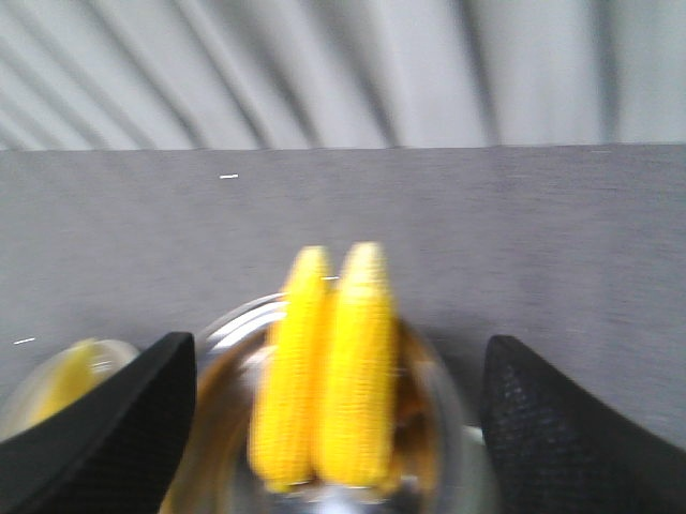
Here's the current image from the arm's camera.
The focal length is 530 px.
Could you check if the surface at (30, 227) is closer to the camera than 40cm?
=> No.
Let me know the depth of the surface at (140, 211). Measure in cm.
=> 79.5cm.
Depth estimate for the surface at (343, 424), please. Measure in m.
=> I'd say 0.336m.
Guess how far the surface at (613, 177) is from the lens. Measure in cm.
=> I'd say 54.8cm.
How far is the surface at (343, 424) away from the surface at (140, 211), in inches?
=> Looks like 22.5in.
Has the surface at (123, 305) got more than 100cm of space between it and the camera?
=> No.
